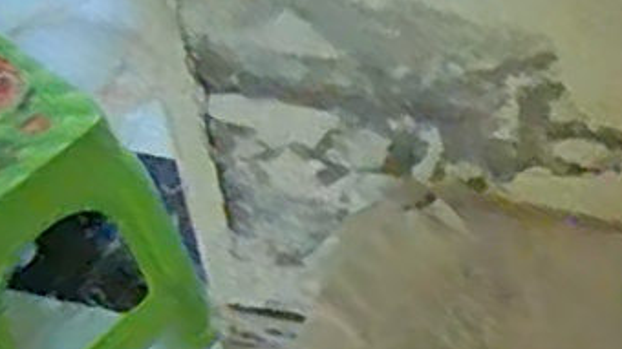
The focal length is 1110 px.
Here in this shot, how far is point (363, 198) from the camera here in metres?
1.239

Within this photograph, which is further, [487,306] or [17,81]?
[17,81]

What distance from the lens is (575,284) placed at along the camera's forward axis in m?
1.035

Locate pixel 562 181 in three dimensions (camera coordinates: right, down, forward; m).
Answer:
(0.253, 0.007, 1.117)

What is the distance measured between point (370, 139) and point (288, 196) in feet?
0.475

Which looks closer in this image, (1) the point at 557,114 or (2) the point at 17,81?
(1) the point at 557,114

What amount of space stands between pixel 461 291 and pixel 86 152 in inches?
17.57

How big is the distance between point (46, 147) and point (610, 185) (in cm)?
59.7

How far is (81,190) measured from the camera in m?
1.295

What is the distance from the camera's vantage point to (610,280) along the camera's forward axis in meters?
1.044

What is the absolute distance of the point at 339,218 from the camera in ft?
4.144

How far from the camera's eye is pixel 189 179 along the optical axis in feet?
4.353

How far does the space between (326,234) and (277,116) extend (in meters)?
0.181

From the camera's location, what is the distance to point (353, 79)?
1110 millimetres

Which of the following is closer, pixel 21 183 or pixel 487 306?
pixel 487 306

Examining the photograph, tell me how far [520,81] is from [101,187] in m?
0.530

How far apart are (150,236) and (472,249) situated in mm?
471

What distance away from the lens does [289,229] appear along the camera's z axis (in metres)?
1.296

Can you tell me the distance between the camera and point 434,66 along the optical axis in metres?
1.056

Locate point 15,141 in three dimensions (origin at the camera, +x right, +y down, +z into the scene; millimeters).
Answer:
(-322, -36, 1219)

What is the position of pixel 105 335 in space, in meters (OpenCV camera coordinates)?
(-0.279, 0.218, 1.526)
